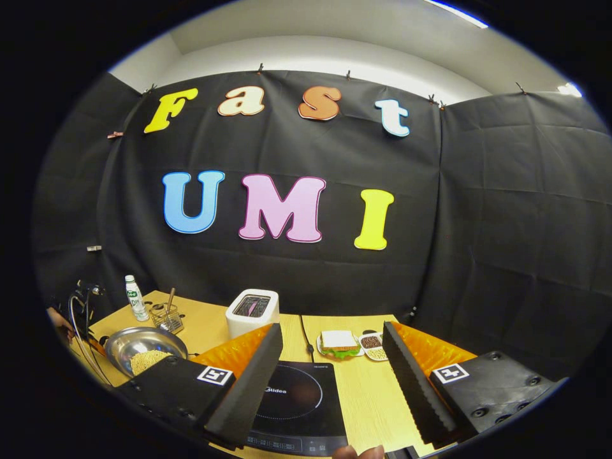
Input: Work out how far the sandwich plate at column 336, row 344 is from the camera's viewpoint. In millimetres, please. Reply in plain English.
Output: In this image, the depth of the sandwich plate at column 336, row 344 is roughly 502 millimetres.
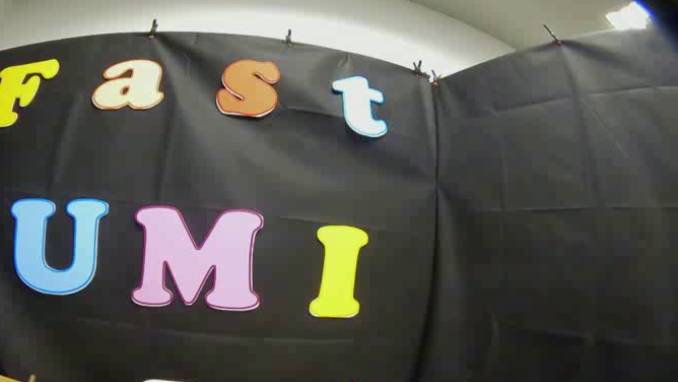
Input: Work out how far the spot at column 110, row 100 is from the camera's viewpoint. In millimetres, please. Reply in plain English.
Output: In this image, the depth of the spot at column 110, row 100 is roughly 867 millimetres.
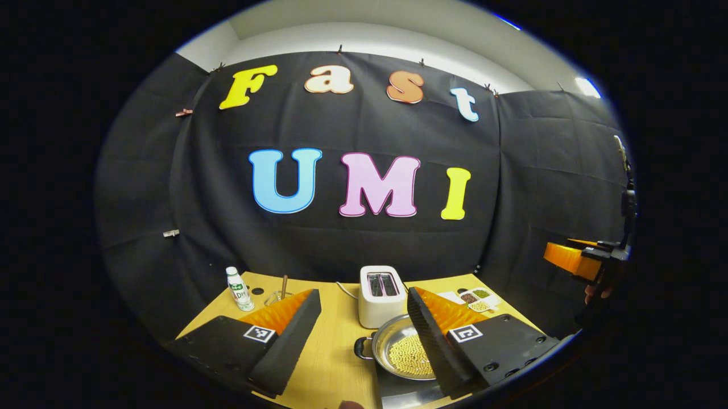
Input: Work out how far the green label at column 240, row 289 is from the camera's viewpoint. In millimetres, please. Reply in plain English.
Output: In this image, the depth of the green label at column 240, row 289 is roughly 436 millimetres.
